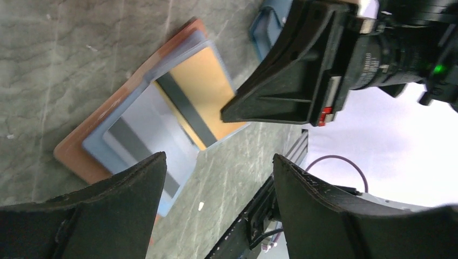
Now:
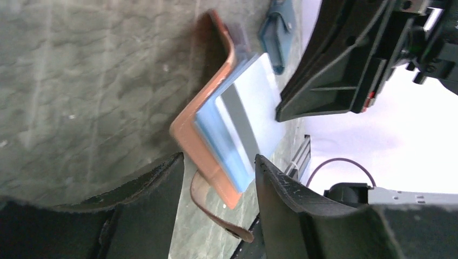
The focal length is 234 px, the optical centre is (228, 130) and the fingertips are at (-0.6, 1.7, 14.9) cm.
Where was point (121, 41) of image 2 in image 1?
[71, 53]
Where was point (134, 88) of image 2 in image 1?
[88, 100]
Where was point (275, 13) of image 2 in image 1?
[267, 7]
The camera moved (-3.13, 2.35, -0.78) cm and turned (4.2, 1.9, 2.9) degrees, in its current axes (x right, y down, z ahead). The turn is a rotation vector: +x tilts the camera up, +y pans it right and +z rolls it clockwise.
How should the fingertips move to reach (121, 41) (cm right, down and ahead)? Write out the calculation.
Same point in image 1: (71, 53)
Lens distortion: small
Corrected for the turn = (71, 53) rotated by (-4.2, -1.9, -2.9) degrees = (60, 78)
Parallax in x = 60 − 121 = -61 px
Pixels from centre = 60 − 228 = -168 px
Depth = (focal length × move right − pixels from centre × move ahead) ÷ parallax = (234 × (-3.13) − (-168) × (-0.78)) ÷ (-61) = (-732.42 − 131.04) ÷ (-61) = -863.46 ÷ (-61) = 14.2 cm
Right of the camera = (x − centre x) × depth ÷ focal length = (121 − 228) × 14.2 ÷ 234 = -6.5 cm
Down from the camera = (y − centre y) × depth ÷ focal length = (41 − 130) × 14.2 ÷ 234 = -5.4 cm
Offset = (right, down, depth) − fingertips = (-6.5, -5.4, 14.2) − (-0.6, 1.7, 14.9) = (-5.9, -7.1, -0.7) cm
Between the fingers? no
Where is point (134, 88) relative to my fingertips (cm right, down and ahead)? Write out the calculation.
Same point in image 1: (88, 100)
Lens distortion: small
Corrected for the turn = (88, 100) rotated by (-4.2, -1.9, -2.9) degrees = (77, 124)
Parallax in x = 77 − 134 = -57 px
Pixels from centre = 77 − 228 = -151 px
Depth = (focal length × move right − pixels from centre × move ahead) ÷ parallax = (234 × (-3.13) − (-151) × (-0.78)) ÷ (-57) = (-732.42 − 117.78) ÷ (-57) = -850.2 ÷ (-57) = 14.9 cm
Right of the camera = (x − centre x) × depth ÷ focal length = (134 − 228) × 14.9 ÷ 234 = -6.0 cm
Down from the camera = (y − centre y) × depth ÷ focal length = (88 − 130) × 14.9 ÷ 234 = -2.7 cm
Offset = (right, down, depth) − fingertips = (-6.0, -2.7, 14.9) − (-0.6, 1.7, 14.9) = (-5.4, -4.4, 0.0) cm
Between the fingers? no
